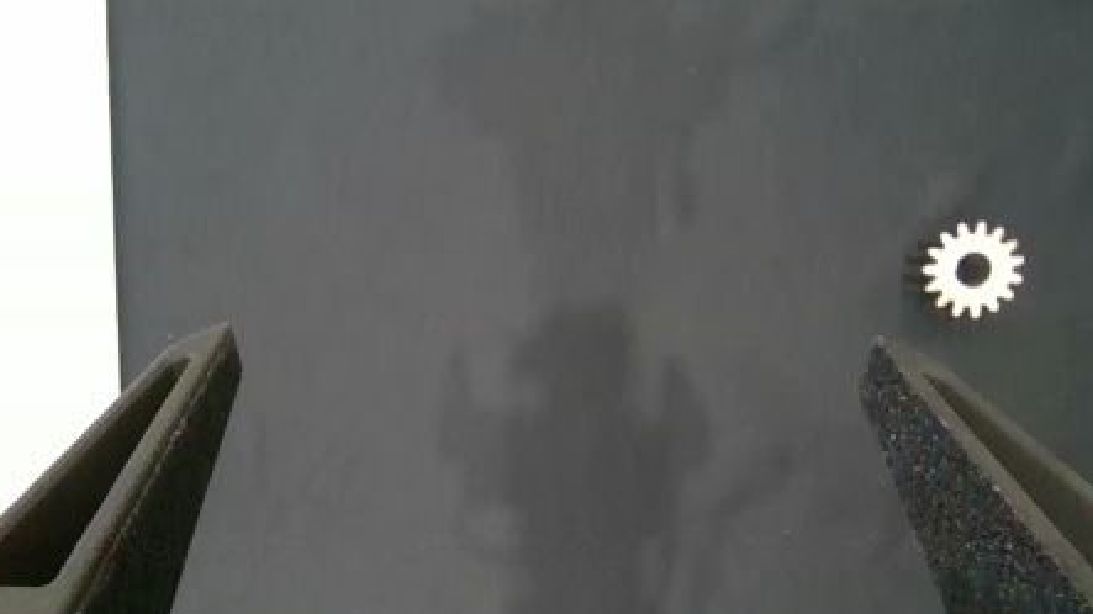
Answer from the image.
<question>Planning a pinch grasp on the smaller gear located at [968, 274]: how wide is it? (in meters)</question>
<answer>0.041</answer>
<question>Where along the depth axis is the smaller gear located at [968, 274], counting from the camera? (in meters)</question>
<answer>0.365</answer>
